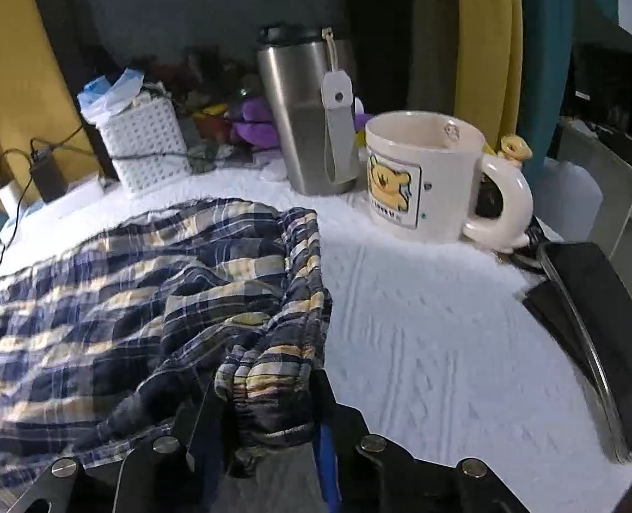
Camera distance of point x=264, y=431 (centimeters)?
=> Around 9.5 cm
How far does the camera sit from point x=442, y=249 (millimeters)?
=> Around 250 mm
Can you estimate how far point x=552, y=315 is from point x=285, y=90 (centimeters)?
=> Around 26.5 cm
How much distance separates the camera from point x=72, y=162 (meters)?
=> Around 0.403 m
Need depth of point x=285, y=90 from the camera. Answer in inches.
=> Around 10.3 in
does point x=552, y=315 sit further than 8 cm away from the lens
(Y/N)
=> Y
